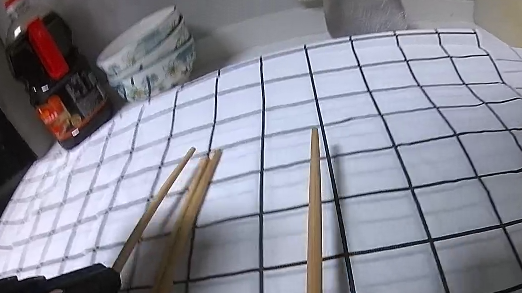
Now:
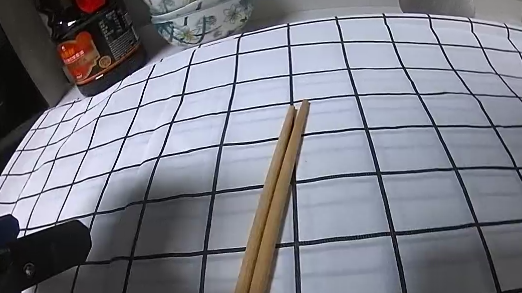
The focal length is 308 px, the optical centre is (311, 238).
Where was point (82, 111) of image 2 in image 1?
[61, 164]
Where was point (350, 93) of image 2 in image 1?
[260, 135]
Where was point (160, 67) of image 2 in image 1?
[118, 123]
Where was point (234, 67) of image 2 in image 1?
[171, 121]
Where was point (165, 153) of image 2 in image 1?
[114, 207]
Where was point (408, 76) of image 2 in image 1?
[318, 108]
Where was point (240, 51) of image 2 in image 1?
[177, 104]
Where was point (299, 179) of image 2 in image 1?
[199, 225]
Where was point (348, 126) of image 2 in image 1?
[248, 170]
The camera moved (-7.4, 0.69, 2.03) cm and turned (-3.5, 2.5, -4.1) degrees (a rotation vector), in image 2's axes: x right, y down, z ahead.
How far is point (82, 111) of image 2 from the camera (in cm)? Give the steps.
Match in image 1: (61, 164)
Lens distortion: too large to triangulate
Estimated depth ≈ 25.6 cm
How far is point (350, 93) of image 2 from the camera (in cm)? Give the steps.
Match in image 1: (260, 135)
Lens distortion: too large to triangulate
Estimated depth ≈ 20.7 cm
